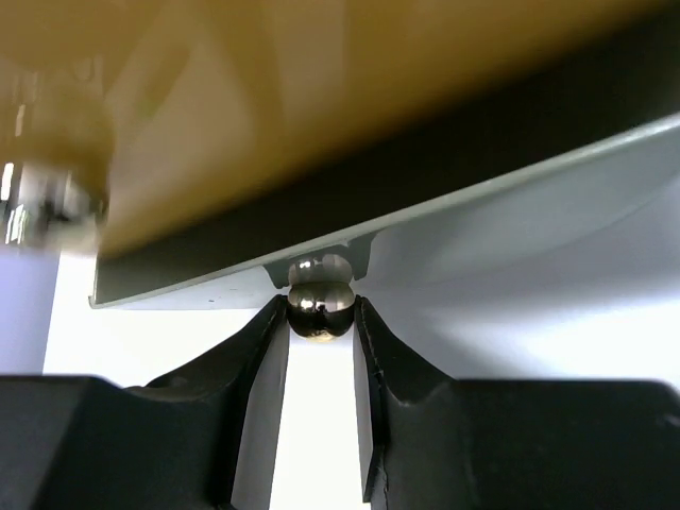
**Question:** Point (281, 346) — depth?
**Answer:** About 11.7 centimetres.

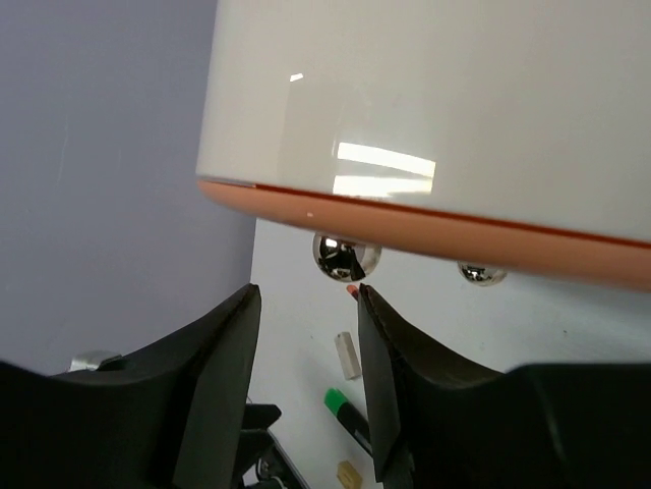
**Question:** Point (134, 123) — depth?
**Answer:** About 66.6 centimetres.

